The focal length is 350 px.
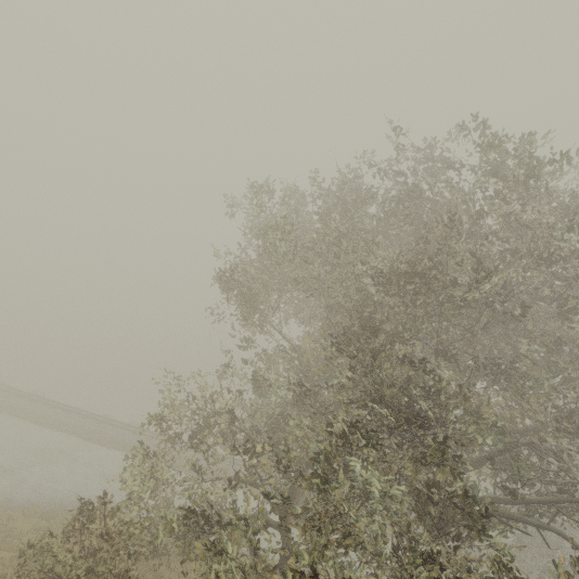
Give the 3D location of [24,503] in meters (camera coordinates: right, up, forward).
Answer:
(-11.14, -8.93, 14.97)

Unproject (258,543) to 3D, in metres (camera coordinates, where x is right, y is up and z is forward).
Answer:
(-0.63, -5.17, 7.42)

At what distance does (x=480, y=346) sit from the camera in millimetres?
9771

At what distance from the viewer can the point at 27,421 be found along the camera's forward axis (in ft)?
85.0

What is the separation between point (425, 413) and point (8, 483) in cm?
1917

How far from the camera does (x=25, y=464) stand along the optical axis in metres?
18.9

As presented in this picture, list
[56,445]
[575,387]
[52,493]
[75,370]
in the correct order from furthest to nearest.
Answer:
[75,370], [56,445], [52,493], [575,387]

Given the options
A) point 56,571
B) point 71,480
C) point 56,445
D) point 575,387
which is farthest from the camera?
point 56,445

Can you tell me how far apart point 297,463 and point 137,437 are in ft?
70.3

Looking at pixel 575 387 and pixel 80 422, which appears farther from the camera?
pixel 80 422

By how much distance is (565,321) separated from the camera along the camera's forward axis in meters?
8.47

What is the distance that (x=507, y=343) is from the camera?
986cm

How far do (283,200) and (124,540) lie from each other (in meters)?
10.7

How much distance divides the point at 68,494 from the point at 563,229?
22.2 metres

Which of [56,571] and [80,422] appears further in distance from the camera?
[80,422]

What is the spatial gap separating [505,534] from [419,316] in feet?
15.5

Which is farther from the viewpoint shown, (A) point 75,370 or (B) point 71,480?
(A) point 75,370

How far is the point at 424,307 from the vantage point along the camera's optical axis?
7.80 meters
